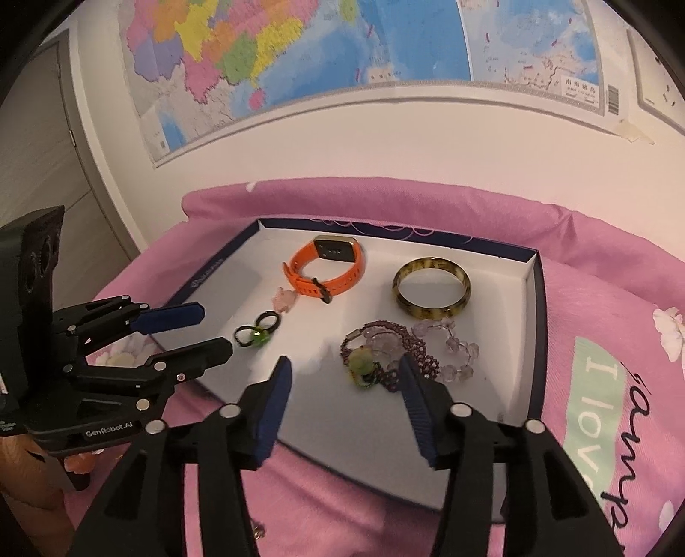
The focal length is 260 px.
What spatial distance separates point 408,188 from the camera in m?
0.261

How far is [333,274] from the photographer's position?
0.767ft

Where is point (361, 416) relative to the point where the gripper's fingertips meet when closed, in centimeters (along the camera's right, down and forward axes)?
(0.9, 3.4, 1.4)

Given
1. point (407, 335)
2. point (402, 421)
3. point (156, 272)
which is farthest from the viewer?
point (156, 272)

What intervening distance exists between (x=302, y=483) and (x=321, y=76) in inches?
14.55

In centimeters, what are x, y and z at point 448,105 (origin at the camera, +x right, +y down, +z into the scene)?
(10.0, -18.3, 18.7)

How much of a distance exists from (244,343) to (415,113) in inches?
10.57

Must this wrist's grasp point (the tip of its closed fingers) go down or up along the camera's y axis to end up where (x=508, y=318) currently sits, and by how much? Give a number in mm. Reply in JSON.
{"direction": "up", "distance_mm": 21}

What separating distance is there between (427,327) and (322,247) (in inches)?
4.96

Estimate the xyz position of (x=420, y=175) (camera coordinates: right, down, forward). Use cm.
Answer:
(8.4, -13.4, 25.8)

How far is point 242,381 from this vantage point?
17.5cm

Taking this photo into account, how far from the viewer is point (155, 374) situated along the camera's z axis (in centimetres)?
9.9

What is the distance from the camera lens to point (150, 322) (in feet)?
0.466

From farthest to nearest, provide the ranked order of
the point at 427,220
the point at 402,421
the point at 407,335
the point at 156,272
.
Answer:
the point at 156,272, the point at 427,220, the point at 407,335, the point at 402,421

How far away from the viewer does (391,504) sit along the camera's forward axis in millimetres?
103

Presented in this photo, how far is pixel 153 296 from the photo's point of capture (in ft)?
0.945

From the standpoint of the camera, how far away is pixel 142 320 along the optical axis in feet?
0.457

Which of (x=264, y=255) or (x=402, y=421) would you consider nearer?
(x=402, y=421)

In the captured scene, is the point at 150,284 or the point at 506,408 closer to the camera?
the point at 506,408

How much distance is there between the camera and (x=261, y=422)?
7.2cm

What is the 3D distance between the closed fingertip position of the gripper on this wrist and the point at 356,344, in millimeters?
48

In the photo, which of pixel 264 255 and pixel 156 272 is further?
pixel 156 272

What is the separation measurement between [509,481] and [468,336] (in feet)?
0.385

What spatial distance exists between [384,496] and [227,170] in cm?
51.2

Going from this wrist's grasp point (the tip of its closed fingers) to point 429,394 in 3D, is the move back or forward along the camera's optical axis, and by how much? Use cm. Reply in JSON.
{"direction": "back", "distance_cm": 4.4}

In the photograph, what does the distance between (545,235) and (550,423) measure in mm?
180

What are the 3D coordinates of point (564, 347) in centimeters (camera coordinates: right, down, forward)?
(15.5, 3.6, 13.4)
